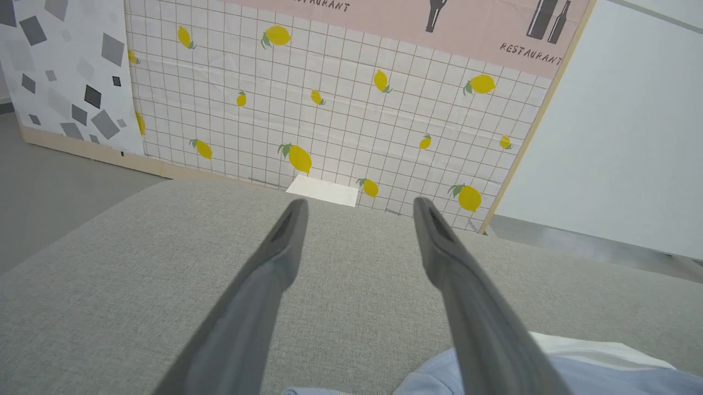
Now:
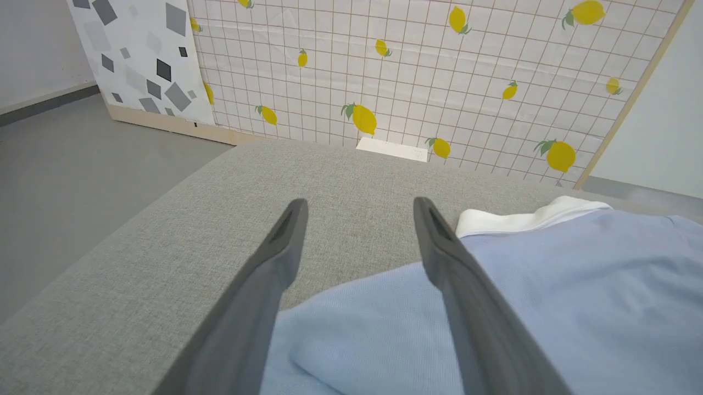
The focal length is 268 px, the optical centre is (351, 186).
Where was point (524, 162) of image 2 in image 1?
[440, 203]
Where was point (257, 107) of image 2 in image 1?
[192, 141]
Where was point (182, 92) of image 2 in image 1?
[111, 120]
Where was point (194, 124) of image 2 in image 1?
[121, 153]
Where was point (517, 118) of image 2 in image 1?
[432, 165]
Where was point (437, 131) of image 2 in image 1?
[366, 173]
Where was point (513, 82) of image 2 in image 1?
[427, 135]
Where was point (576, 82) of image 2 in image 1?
[477, 137]
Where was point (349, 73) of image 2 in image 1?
[286, 116]
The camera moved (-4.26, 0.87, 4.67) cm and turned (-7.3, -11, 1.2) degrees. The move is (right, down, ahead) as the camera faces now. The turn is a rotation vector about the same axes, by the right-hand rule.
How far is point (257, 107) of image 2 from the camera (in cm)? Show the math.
Same point in image 1: (192, 141)
Lens distortion: small
With the camera's turn undone = (192, 141) rotated by (7.3, 11, -1.2) degrees = (251, 113)
Parallax in x = 251 − 257 = -6 px, too small to triangulate
Depth by eye ≈ 93.6 cm
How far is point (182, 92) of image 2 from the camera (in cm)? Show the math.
Same point in image 1: (111, 120)
Lens distortion: too large to triangulate
Depth by eye ≈ 97.8 cm
